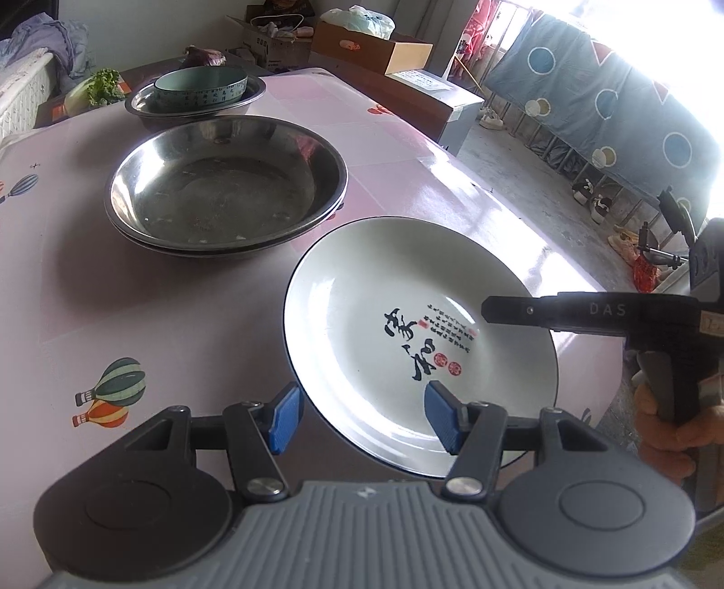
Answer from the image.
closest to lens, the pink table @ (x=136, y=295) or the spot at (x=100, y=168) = the pink table @ (x=136, y=295)
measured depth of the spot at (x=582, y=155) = 175.4 cm
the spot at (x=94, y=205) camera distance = 22.0 cm
